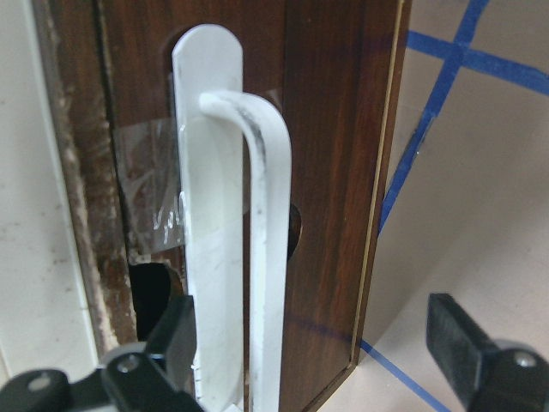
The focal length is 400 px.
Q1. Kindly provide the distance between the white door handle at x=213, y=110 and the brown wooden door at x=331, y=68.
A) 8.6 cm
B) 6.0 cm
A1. A

